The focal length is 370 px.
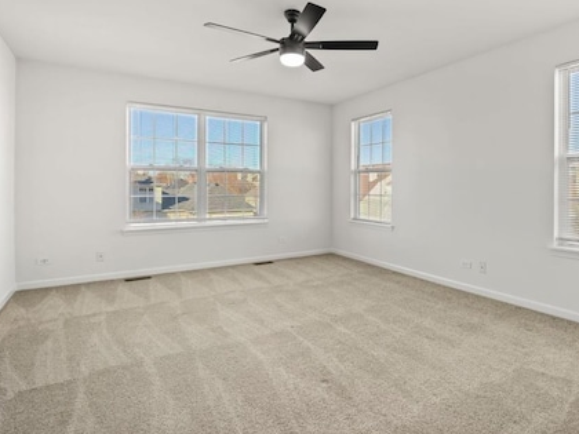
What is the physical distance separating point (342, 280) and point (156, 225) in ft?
8.93

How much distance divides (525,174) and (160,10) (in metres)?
3.79

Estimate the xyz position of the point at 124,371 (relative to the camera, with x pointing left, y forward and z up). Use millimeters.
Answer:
(1073, 2760, -1019)

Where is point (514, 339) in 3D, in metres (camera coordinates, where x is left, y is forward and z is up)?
(-1.85, 2.93, -1.00)

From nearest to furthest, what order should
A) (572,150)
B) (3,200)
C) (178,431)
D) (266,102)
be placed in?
(178,431) < (572,150) < (3,200) < (266,102)

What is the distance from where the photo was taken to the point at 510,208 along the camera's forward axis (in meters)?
3.72

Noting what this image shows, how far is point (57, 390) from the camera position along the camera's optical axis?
8.37 feet

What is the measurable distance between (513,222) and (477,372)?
76.1 inches

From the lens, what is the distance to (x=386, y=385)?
238 cm

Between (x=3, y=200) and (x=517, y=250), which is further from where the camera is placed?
(x=3, y=200)

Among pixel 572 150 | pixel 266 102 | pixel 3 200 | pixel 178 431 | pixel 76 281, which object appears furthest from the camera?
pixel 266 102

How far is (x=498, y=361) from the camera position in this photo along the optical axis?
2.60 metres

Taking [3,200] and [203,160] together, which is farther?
[203,160]

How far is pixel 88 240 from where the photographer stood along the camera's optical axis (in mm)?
5218

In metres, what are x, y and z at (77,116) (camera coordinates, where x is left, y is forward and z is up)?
(2.64, 5.05, 1.31)

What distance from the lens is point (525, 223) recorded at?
3.59 m

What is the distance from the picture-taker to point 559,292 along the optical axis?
3338 mm

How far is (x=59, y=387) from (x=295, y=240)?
430 centimetres

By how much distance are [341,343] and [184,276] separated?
9.86 ft

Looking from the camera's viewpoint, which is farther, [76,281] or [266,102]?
[266,102]

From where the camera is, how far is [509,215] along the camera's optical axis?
12.3 ft

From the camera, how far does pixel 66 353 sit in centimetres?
309

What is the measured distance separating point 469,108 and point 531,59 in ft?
2.70
